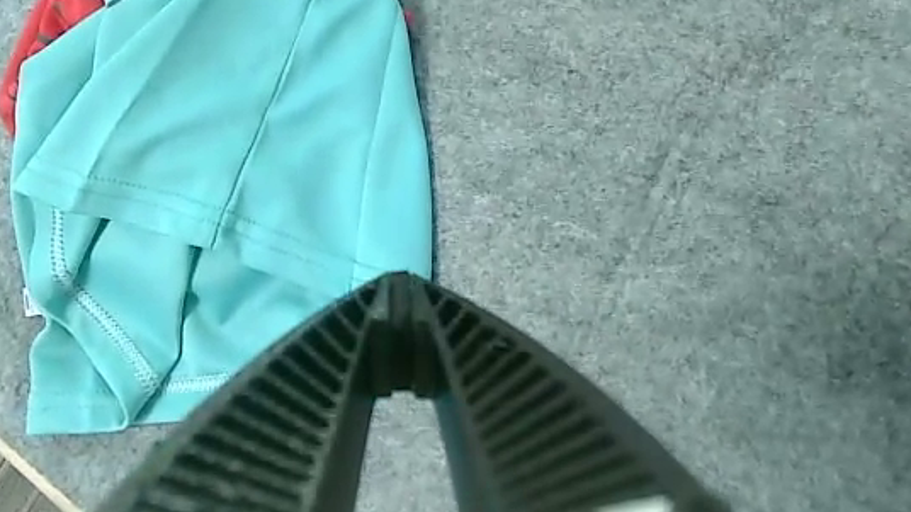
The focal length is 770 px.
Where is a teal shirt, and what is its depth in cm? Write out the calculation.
Position in the image: (221, 128)
Edges: (13, 146), (421, 109)
Apparent size = sqrt((421 - 13)^2 + (146 - 109)^2) = 410 px
Physical size: about 17.2 cm
Distance from the camera = focal length * physical size / apparent size = 770 * 17.2 / 410 = 32.3 cm
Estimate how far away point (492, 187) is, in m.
0.321
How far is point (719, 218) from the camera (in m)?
0.294
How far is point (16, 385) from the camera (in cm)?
34.3
